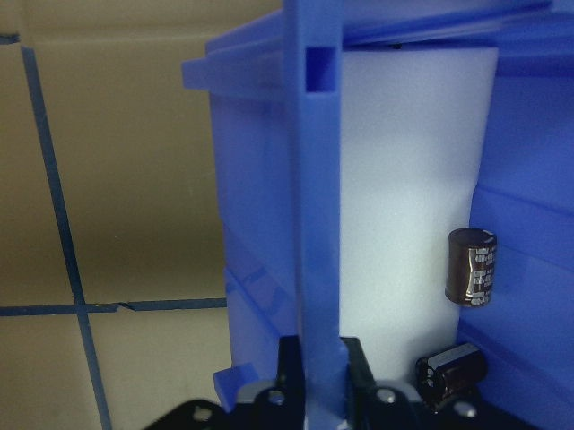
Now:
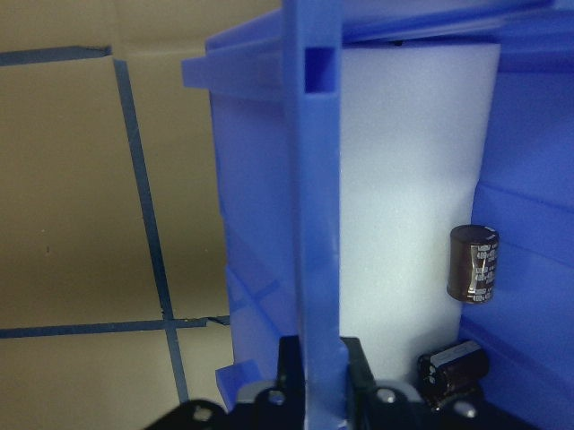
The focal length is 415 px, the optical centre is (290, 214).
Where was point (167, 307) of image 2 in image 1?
[78, 292]
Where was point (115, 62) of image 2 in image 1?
[22, 49]
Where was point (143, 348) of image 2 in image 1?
[56, 333]
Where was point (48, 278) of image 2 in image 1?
out of view
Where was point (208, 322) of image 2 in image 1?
[119, 308]
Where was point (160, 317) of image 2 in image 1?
[72, 302]
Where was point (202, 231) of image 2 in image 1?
[111, 218]
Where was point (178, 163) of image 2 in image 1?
[87, 150]
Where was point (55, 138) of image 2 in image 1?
out of view
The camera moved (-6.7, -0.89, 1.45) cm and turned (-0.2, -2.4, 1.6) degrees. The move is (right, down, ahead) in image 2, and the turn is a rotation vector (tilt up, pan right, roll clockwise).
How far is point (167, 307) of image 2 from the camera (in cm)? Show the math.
Same point in image 1: (78, 292)
Lens distortion: small
Without the rotation = (78, 292) rotated by (0.2, 2.4, -1.6) degrees = (102, 294)
Shift in x = 102 - 167 = -65 px
Pixels from centre = 102 - 290 = -188 px
Depth = (focal length · move right - pixels from centre · move ahead) / shift = (415 · (-6.7) - (-188) · 1.45) / (-65) = (-2780.5 - (-272.6)) / (-65) = -2507.9 / (-65) = 38.6 cm
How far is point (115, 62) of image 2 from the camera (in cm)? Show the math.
Same point in image 1: (22, 49)
Lens distortion: small
Without the rotation = (22, 49) rotated by (0.2, 2.4, -1.6) degrees = (41, 59)
Shift in x = 41 - 115 = -74 px
Pixels from centre = 41 - 290 = -249 px
Depth = (focal length · move right - pixels from centre · move ahead) / shift = (415 · (-6.7) - (-249) · 1.45) / (-74) = (-2780.5 - (-361.05)) / (-74) = -2419.45 / (-74) = 32.7 cm
